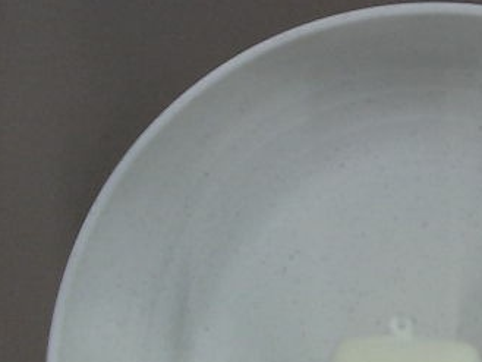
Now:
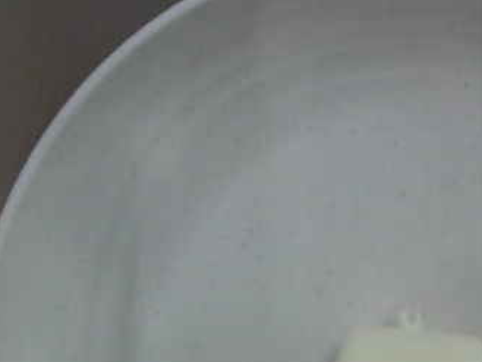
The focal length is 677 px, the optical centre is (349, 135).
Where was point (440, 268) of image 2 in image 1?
[458, 291]
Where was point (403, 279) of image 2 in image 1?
[426, 300]
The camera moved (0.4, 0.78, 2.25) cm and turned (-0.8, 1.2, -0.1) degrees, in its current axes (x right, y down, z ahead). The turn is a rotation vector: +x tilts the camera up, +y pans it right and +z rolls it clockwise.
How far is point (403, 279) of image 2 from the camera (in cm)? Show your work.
Same point in image 1: (426, 300)
Lens distortion: small
Corrected for the turn = (426, 300) rotated by (0.8, -1.2, 0.1) degrees = (411, 290)
Parallax in y = 290 − 279 = 11 px
Pixels from centre = 290 − 135 = 155 px
Depth = (focal length × move down − pixels from centre × move ahead) ÷ parallax = (677 × 0.78 − 155 × 2.25) ÷ 11 = (528.06 − 348.75) ÷ 11 = 179.31 ÷ 11 = 16.3 cm
